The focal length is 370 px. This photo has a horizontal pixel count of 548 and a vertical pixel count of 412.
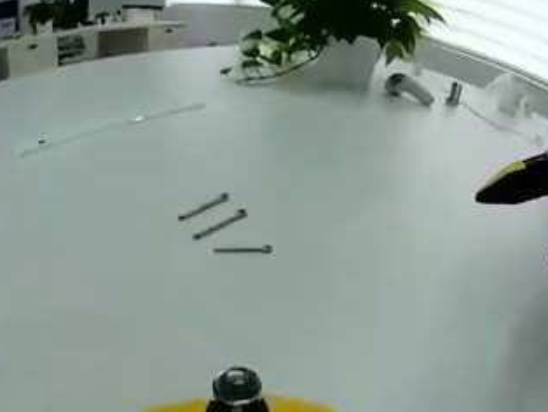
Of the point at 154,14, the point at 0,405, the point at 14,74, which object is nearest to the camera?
the point at 0,405

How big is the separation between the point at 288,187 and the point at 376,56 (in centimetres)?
58.2

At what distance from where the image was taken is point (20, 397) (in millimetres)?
127

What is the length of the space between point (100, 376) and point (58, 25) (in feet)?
11.450

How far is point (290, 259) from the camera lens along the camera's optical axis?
0.251 m

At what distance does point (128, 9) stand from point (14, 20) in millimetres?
1869

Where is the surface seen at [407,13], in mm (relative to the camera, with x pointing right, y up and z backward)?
(317, 446, -733)

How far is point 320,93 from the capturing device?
717 mm

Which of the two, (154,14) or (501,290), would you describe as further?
(154,14)

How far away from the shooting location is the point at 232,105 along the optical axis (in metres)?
0.561

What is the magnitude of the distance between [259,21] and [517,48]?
209.5 centimetres

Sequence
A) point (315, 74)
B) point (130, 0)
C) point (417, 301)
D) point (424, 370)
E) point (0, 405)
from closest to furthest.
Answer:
point (0, 405)
point (424, 370)
point (417, 301)
point (315, 74)
point (130, 0)

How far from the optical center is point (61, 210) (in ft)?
0.867

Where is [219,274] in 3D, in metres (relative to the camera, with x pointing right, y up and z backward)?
(-0.034, -0.043, -0.228)

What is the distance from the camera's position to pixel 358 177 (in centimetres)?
38.6

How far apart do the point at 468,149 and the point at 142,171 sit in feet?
1.714

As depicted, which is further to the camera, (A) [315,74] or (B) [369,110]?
(A) [315,74]

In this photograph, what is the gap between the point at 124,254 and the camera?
9.11 inches

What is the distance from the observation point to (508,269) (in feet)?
0.912

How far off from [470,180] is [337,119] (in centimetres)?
22.4

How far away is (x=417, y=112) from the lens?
73.3 centimetres

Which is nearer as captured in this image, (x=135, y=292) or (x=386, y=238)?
(x=135, y=292)

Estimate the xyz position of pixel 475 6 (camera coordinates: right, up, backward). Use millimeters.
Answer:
(1292, 1263, -1820)
